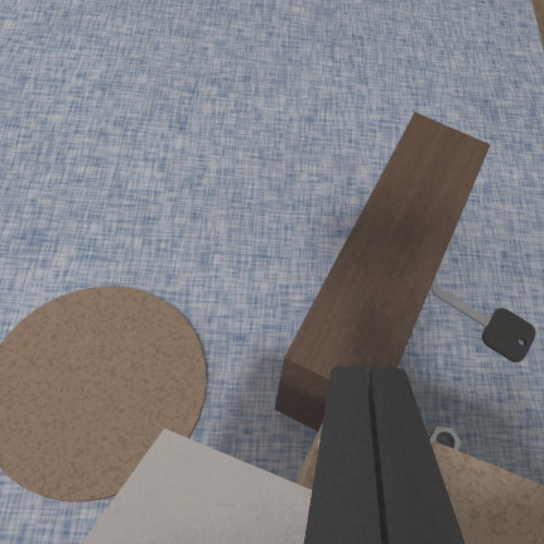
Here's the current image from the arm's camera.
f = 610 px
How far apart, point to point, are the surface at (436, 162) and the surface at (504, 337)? 10 cm
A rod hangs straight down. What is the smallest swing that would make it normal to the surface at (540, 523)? 0 deg
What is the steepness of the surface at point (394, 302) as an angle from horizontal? 0 deg
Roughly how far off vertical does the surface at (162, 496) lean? 54 deg
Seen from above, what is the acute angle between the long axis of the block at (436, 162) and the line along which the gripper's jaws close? 66 deg
